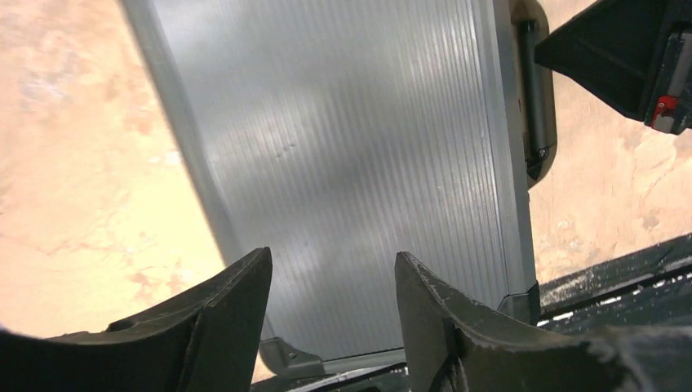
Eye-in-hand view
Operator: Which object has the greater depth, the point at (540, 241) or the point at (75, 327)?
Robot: The point at (75, 327).
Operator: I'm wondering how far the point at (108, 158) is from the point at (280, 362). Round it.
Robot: 24 cm.
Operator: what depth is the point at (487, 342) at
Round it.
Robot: 6 cm.
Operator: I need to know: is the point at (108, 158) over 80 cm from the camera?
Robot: Nope.
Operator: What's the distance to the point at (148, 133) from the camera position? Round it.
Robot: 31 cm.
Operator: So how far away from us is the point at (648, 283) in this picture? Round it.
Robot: 33 cm.
